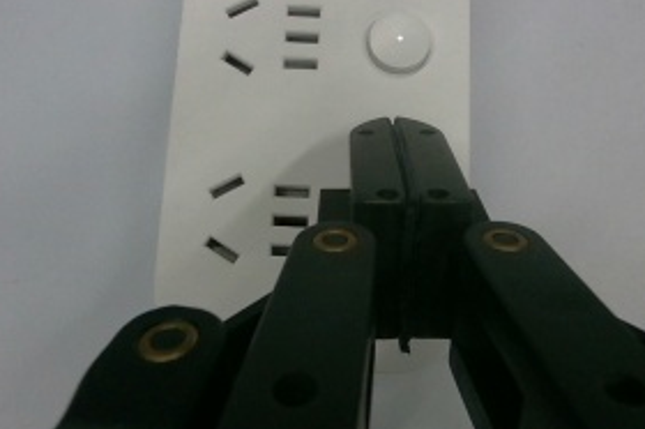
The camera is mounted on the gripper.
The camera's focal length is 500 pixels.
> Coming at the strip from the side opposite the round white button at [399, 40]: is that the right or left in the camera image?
left
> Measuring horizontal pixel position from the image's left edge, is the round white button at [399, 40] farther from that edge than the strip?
yes
